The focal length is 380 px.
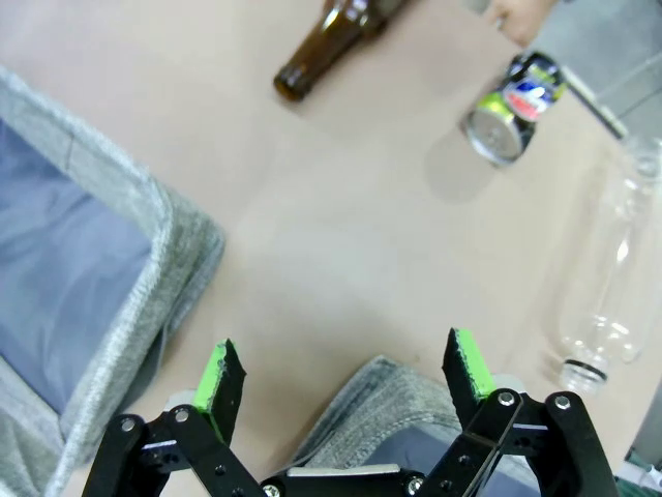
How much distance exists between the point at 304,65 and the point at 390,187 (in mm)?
110

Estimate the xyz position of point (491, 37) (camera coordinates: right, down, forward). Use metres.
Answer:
(0.152, -0.212, 0.303)

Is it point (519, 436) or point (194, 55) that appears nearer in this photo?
point (519, 436)

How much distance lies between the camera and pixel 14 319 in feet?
0.679

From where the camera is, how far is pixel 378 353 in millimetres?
248

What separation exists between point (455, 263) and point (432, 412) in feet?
0.449

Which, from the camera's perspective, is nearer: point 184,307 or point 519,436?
point 519,436

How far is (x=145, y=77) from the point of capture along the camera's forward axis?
0.244 metres

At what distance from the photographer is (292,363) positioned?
0.240 metres

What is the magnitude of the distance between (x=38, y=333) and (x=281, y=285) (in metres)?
0.190

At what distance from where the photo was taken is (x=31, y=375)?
0.205 metres

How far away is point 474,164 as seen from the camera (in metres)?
0.275

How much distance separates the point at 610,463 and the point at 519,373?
0.176m

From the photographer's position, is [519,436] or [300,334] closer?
[519,436]

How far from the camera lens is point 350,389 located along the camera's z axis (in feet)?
0.780

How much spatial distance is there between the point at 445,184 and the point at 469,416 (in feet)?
0.646

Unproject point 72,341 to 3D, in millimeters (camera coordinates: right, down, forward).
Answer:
(-187, 61, 216)

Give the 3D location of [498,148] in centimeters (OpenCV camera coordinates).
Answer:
(12.8, -8.4, 27.0)

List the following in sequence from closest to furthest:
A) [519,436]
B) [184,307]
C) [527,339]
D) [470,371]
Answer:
[519,436] < [470,371] < [184,307] < [527,339]

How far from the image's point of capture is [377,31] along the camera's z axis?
0.905 feet

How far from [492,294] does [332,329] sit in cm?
12.4

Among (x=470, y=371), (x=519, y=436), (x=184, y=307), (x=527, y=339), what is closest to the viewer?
(x=519, y=436)

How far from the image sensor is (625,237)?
0.969 ft
